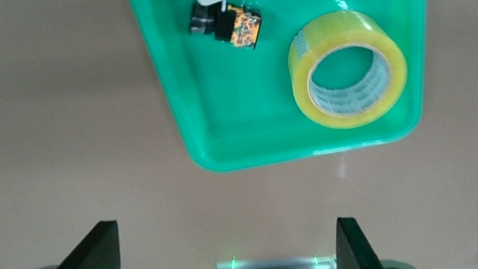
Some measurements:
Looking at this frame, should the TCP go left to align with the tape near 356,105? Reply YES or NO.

NO

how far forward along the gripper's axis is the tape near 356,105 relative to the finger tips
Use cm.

22.3

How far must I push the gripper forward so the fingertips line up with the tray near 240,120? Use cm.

27.0

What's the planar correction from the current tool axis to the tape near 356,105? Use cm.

right: 11.8, up: 2.3

